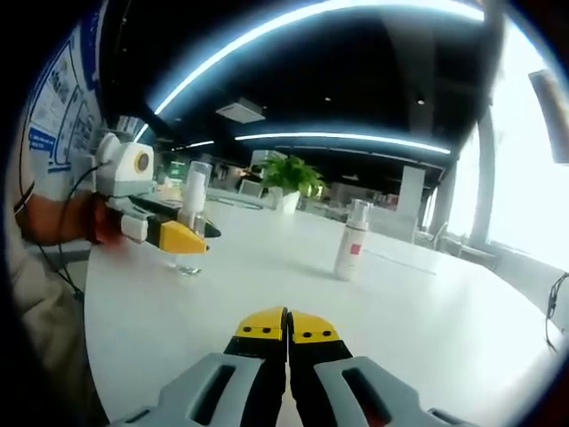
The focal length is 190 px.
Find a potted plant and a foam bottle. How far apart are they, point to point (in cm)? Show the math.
Potted plant: pixel (286, 176), depth: about 92.4 cm
Foam bottle: pixel (350, 240), depth: about 26.5 cm
Difference in the image plane: about 26.7 cm
Depth difference = 92.4 - 26.5 = 65.9 cm
Distance = sqrt(difference in the image plane^2 + depth difference^2) = sqrt(26.7^2 + 65.9^2) = 71.1 cm
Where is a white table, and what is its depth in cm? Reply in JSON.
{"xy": [427, 311], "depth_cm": 18.9}
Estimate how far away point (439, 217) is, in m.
3.172
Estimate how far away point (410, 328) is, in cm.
15.3
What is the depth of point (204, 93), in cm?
288.4
